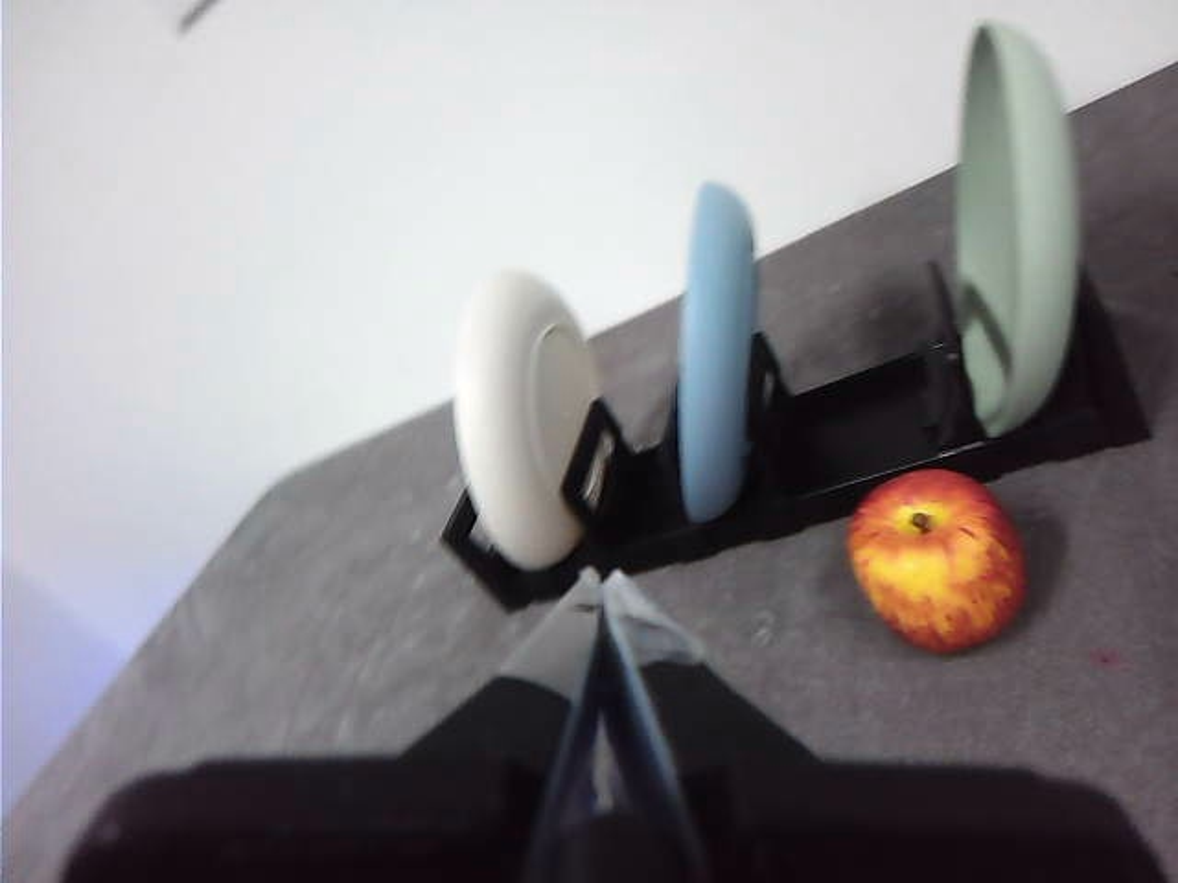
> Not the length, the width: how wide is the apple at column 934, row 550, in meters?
Maybe 0.064 m.
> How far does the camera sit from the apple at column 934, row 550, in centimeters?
About 33.4 cm from the camera.
